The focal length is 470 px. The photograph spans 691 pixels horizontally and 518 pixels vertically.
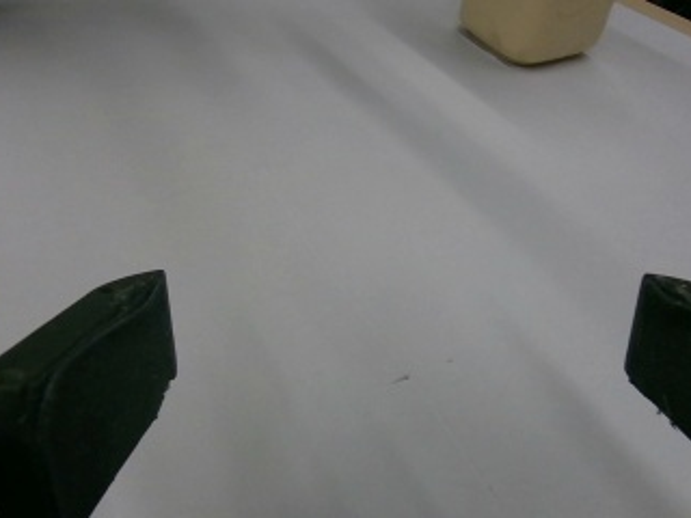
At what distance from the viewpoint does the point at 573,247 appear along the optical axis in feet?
0.664

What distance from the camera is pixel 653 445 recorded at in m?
0.145

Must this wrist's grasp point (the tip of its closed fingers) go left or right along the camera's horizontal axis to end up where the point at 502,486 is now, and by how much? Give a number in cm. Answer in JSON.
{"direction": "right", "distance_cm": 3.4}

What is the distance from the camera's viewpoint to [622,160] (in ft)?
0.811

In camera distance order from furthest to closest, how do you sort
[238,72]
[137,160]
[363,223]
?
1. [238,72]
2. [137,160]
3. [363,223]

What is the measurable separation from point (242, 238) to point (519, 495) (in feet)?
0.448

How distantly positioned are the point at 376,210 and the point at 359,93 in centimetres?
10.2

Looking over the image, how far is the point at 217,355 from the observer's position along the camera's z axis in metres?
0.161

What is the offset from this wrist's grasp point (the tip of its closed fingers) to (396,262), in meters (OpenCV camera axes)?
(0.009, -0.005, 0.080)

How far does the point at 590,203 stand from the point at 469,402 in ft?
0.419

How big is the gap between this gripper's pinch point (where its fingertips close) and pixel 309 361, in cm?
6.2

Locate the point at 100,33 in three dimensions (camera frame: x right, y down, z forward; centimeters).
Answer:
(-16.3, -15.0, 31.5)

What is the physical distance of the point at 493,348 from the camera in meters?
0.167

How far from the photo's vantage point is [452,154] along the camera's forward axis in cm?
24.4

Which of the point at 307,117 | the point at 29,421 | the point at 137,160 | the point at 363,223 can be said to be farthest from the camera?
the point at 307,117

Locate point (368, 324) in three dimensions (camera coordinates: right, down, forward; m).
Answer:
(0.008, 0.024, 0.172)

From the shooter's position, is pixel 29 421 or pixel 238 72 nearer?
pixel 29 421

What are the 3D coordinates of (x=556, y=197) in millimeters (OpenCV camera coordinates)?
(102, -30, 225)

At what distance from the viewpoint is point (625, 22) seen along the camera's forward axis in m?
0.376

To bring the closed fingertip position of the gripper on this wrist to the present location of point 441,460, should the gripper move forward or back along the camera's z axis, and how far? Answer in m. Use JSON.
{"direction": "forward", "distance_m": 0.028}

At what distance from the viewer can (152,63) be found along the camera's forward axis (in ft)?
0.955

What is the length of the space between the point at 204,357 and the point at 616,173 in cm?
21.9

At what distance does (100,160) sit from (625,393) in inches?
9.53

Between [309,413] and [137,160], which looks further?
[137,160]

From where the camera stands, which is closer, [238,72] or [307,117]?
[307,117]

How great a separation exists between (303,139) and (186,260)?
0.095 meters

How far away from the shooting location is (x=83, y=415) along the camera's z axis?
2.40 inches
